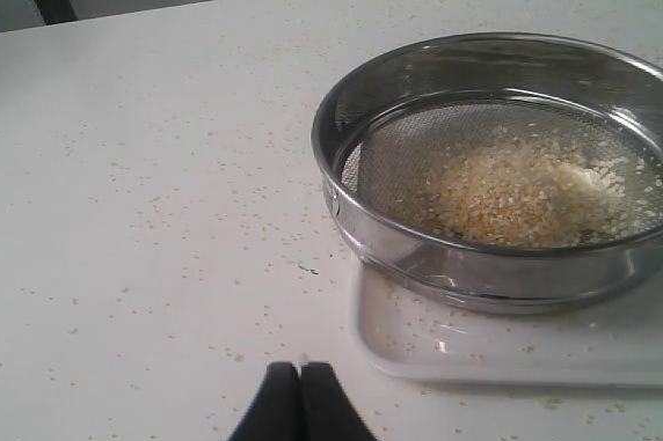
Which way and how far, horizontally and vertically, to line the fingers up with the sieve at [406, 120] in mm? Just the number. Count right and up as positive. -> (76, 20)
Determine the axial distance between the fingertips and the sieve. I need it in mm. Just the number. -> 292
Which way should I jog the tool to line it up with the white tray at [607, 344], left or right? -> right
What forward advance puts the fingertips level with the white tray in mm? Just the number. -> 131
